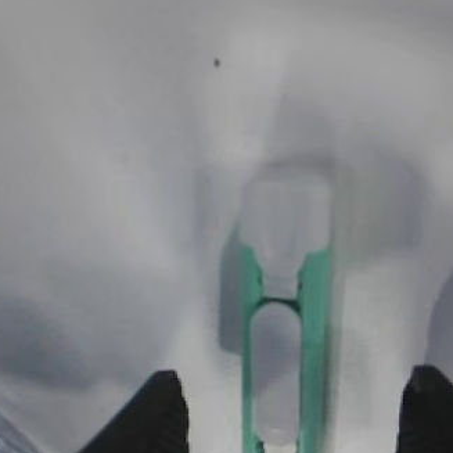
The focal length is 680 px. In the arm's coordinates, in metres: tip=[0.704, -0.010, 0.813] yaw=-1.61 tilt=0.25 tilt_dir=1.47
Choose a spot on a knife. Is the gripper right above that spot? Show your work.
Knife: at (284, 425)
Spot straight below the gripper: (288, 381)
Offset right in the picture ≈ -0.001 m
Offset up in the picture ≈ -0.010 m
Picture right, in the arm's axes = (cos(yaw), sin(yaw)) = (cos(-1.61), sin(-1.61)) = (-0.039, -0.999)
Picture up, in the arm's axes = (-sin(yaw), cos(yaw)) = (0.999, -0.039)
Move = offset right × picture right + offset up × picture up = -0.001 × (-0.039, -0.999) + (-0.010) × (0.999, -0.039) = (-0.010, 0.001) m
New position = tip + move = (0.704, -0.010) + (-0.010, 0.001) = (0.694, -0.009) m
Length of the move = √((-0.010)² + 0.001²) = 0.010 m
Lined up (within 0.02 m)? 0.010 < 0.02, so yes
